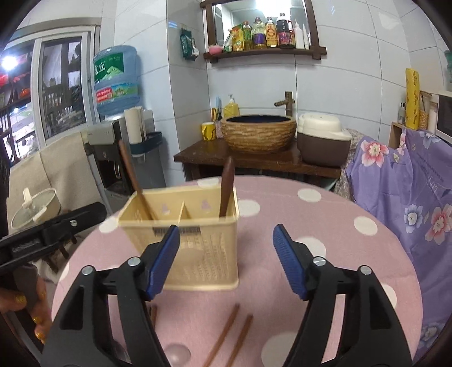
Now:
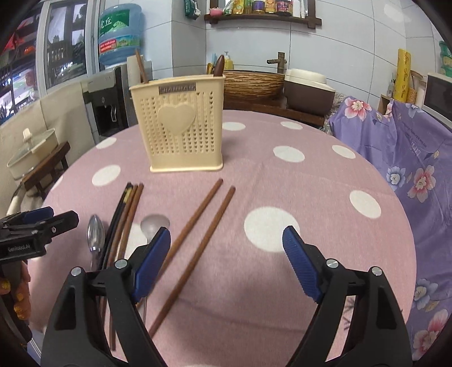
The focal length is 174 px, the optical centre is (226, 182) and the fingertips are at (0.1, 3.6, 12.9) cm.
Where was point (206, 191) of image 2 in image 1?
[223, 319]
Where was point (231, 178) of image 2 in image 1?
[248, 300]
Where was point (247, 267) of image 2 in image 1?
out of view
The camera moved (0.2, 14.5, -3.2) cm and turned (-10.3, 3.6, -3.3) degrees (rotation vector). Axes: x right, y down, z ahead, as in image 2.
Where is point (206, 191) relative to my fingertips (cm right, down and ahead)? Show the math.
Same point in image 1: (223, 319)
Lens distortion: too large to triangulate
Depth by eye ~ 25.5 cm
Right of the camera = (x - centre x) * depth / focal length = (206 - 226) * 25.5 / 174 = -2.9 cm
Down from the camera = (y - centre y) * depth / focal length = (191 - 182) * 25.5 / 174 = 1.3 cm
From the fingertips = (right, down, depth) - fingertips = (-2.9, 1.3, 25.5) - (0.1, 3.6, 12.9) = (-3.0, -2.3, 12.6) cm
If I closed now, would that point be between the fingertips? no
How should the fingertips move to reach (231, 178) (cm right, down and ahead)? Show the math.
Same point in image 1: (248, 300)
Lens distortion: too large to triangulate
Depth by eye ~ 28.0 cm
Right of the camera = (x - centre x) * depth / focal length = (231 - 226) * 28.0 / 174 = 0.8 cm
Down from the camera = (y - centre y) * depth / focal length = (178 - 182) * 28.0 / 174 = -0.6 cm
From the fingertips = (right, down, depth) - fingertips = (0.8, -0.6, 28.0) - (0.1, 3.6, 12.9) = (0.7, -4.2, 15.1) cm
If I closed now, would that point be between the fingertips? no
